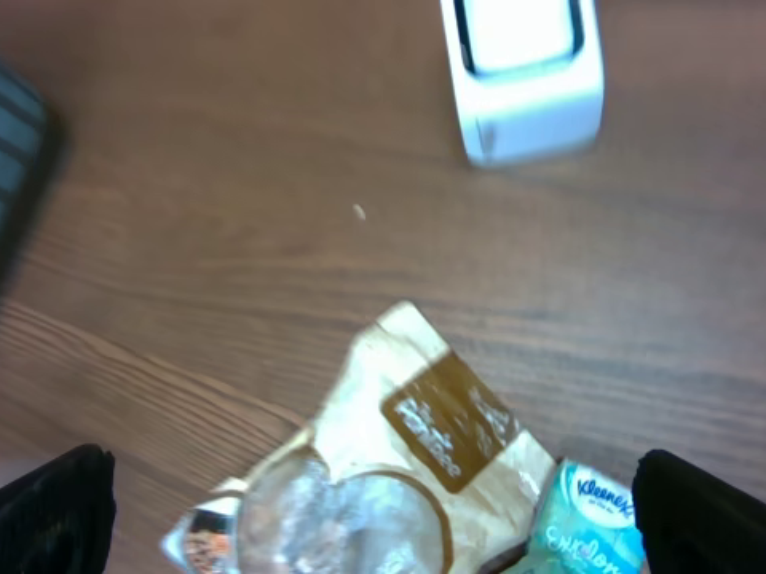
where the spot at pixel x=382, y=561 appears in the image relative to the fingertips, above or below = below
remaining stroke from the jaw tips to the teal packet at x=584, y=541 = 0.12 m
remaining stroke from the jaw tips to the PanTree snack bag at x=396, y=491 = 0.15 m
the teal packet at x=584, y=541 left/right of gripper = right
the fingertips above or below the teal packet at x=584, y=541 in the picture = above
